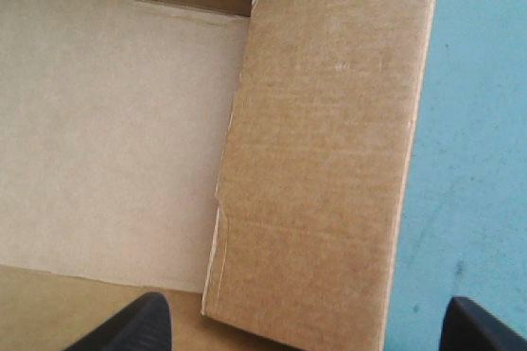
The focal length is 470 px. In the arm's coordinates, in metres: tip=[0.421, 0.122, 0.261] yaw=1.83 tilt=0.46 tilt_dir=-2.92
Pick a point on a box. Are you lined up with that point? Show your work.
Box: at (118, 87)
Going straight down, the gripper lands at: (297, 282)
Gap right in the image ≈ -0.116 m
Gap up in the image ≈ 0.123 m
Image right, in the arm's axes = (cos(yaw), sin(yaw)) = (cos(1.83), sin(1.83)) = (-0.256, 0.967)
Image up, in the arm's axes = (-sin(yaw), cos(yaw)) = (-0.967, -0.256)
Move = gap right · image right + gap up · image up = -0.116 · (-0.256, 0.967) + 0.123 · (-0.967, -0.256) = (-0.089, -0.144) m
Goal = tip + move = (0.421, 0.122) + (-0.089, -0.144) = (0.332, -0.022) m
Length of the move = √((-0.089)² + (-0.144)²) = 0.169 m
Lined up (within 0.02 m)? 0.169 ≥ 0.02, so no
